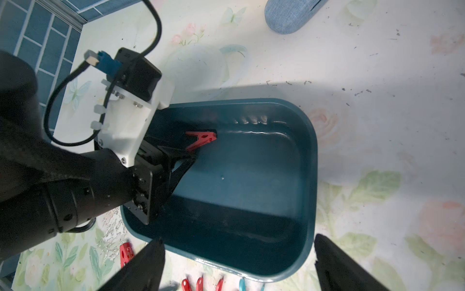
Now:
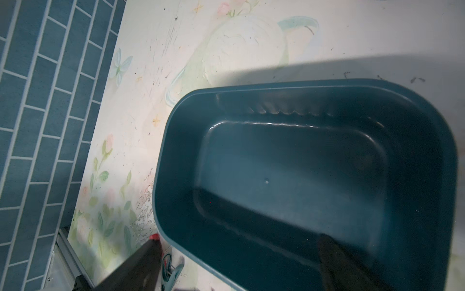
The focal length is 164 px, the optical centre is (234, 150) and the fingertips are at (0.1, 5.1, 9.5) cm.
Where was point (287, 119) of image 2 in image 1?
[233, 128]
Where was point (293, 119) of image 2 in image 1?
[237, 127]
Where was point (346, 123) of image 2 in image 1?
[272, 128]
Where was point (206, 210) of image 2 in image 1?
[175, 211]
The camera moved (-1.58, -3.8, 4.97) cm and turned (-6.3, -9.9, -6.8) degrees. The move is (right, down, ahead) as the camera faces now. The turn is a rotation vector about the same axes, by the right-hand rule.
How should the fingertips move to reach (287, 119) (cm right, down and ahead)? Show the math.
In image 1: (233, 128)
Lens distortion: small
With the camera's turn undone = (233, 128) rotated by (6.3, 9.9, 6.8) degrees = (266, 111)
Shift in x = 266 - 287 = -21 px
Pixels from centre = 266 - 234 = 32 px
Depth = (focal length * move right - pixels from centre * move ahead) / shift = (164 * (-1.58) - 32 * 4.97) / (-21) = (-259.12 - 159.04) / (-21) = -418.16 / (-21) = 19.9 cm
Right of the camera: about 6.5 cm
Down from the camera: about -3.5 cm
Offset = (right, down, depth) - fingertips = (6.5, -3.5, 19.9) - (0.1, 5.1, 9.5) = (6.4, -8.6, 10.4) cm
Between the fingers? no
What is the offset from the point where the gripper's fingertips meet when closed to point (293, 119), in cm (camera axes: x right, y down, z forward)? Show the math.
In image 1: (237, 127)
Lens distortion: small
With the camera's turn undone = (237, 127) rotated by (6.3, 9.9, 6.8) degrees = (270, 110)
Shift in x = 270 - 293 = -23 px
Pixels from centre = 270 - 234 = 36 px
Depth = (focal length * move right - pixels from centre * move ahead) / shift = (164 * (-1.58) - 36 * 4.97) / (-23) = (-259.12 - 178.92) / (-23) = -438.04 / (-23) = 19.0 cm
Right of the camera: about 6.8 cm
Down from the camera: about -3.4 cm
Offset = (right, down, depth) - fingertips = (6.8, -3.4, 19.0) - (0.1, 5.1, 9.5) = (6.7, -8.5, 9.5) cm
Between the fingers? no
